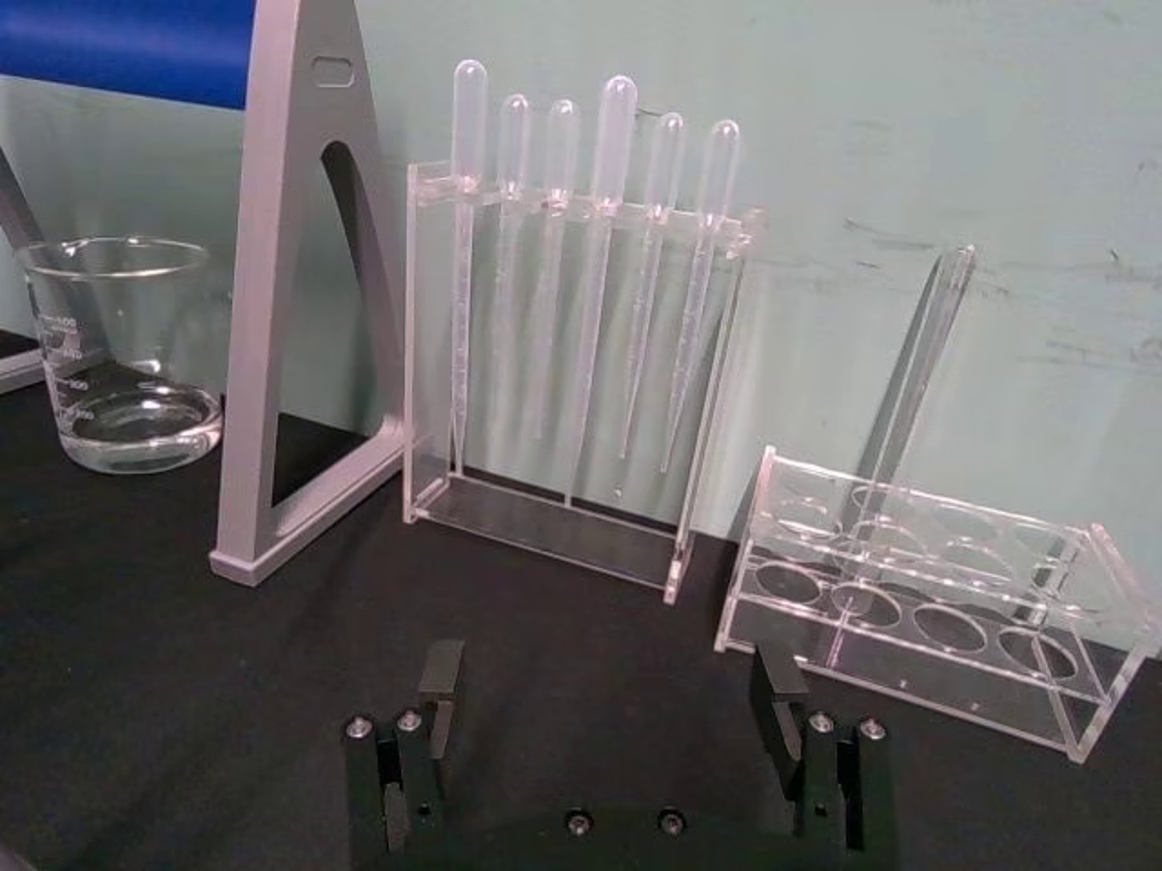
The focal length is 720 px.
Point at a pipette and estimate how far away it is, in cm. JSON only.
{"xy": [719, 162], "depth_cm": 33.6}
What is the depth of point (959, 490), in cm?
36.0
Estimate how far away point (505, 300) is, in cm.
40.3
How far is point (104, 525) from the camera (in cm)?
36.2
